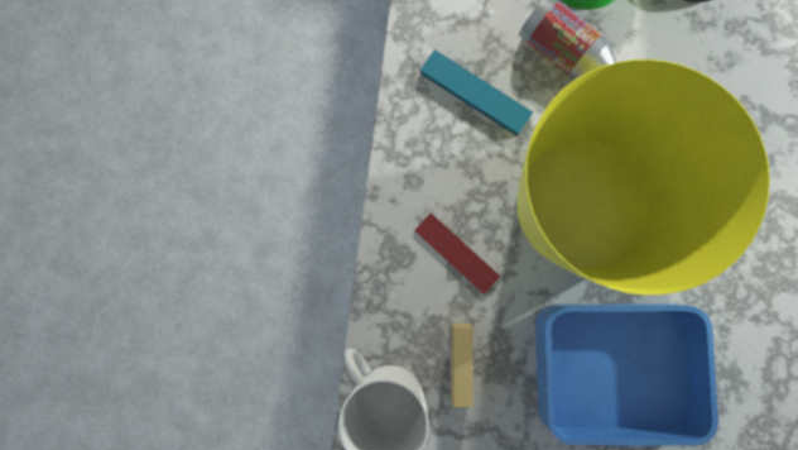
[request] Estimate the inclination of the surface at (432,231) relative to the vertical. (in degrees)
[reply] 90
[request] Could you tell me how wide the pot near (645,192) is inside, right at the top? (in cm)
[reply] 22
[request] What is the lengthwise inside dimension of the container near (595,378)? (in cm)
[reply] 17
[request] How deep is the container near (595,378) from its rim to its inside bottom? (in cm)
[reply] 5
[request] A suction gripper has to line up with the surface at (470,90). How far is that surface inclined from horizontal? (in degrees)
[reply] 0
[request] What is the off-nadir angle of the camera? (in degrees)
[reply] 6
